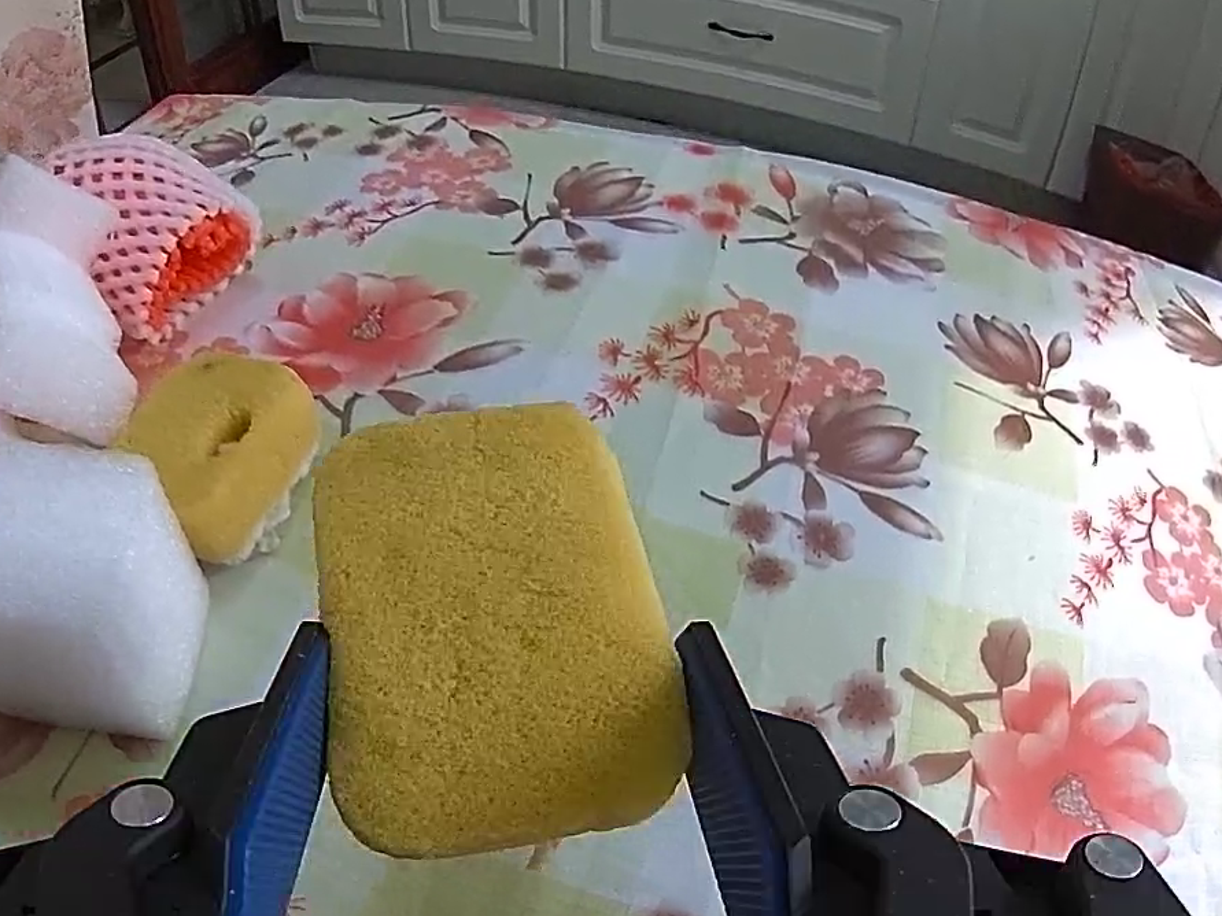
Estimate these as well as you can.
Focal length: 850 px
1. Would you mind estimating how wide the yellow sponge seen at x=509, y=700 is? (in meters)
My estimate is 0.045 m.
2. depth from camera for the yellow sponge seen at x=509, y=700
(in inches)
Somewhere near 4.2 in.
